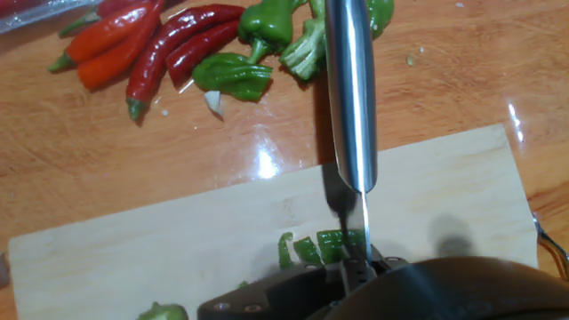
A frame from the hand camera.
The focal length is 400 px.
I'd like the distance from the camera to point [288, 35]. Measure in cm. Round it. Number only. 20
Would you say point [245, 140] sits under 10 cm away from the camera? No.
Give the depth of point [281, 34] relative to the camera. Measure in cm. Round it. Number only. 20
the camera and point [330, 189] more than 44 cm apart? No.
